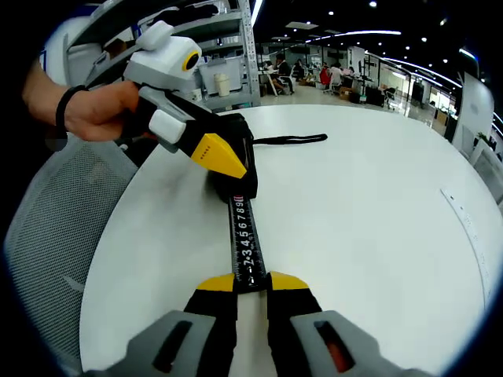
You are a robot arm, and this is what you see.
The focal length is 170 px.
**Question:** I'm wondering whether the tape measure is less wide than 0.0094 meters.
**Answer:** No.

